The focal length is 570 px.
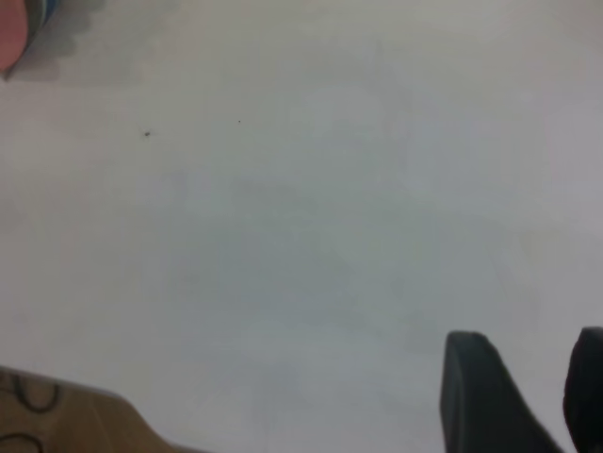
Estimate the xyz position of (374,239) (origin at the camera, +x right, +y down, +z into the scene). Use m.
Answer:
(0.068, 0.007, 0.496)

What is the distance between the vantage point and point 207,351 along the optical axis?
44.9 cm

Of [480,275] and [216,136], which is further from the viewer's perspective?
[216,136]

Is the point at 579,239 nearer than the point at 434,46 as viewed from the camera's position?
Yes

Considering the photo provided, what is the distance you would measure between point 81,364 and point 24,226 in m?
0.148

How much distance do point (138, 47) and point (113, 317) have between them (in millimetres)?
315

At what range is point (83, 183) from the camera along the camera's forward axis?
21.14 inches

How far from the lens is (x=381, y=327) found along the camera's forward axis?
1.489 ft

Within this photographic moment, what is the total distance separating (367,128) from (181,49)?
22.6 cm

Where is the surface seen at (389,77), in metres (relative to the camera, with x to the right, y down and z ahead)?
(0.096, -0.158, 0.593)

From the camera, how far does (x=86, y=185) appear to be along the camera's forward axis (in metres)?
0.536

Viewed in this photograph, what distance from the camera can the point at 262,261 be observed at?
19.21 inches

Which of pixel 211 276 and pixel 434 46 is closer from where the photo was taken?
pixel 211 276

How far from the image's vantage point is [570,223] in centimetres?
49.7

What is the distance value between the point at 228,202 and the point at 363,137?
146mm

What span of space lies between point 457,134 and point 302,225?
178 millimetres

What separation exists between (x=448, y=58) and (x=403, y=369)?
0.341 m

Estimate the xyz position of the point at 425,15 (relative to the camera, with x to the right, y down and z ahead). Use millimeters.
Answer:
(143, -239, 639)

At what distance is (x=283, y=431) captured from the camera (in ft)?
1.364

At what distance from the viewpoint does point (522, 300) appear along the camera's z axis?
46.2 cm

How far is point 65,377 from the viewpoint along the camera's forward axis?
0.442 m
